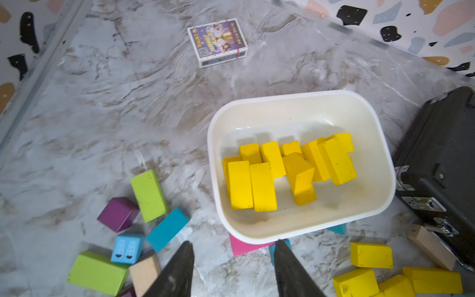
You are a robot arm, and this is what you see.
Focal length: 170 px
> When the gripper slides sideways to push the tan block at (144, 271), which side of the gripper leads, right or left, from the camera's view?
left
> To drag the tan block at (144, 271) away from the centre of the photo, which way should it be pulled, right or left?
left
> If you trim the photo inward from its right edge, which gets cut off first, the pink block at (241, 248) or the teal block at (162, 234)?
the pink block
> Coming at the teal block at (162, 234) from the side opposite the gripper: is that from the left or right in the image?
left
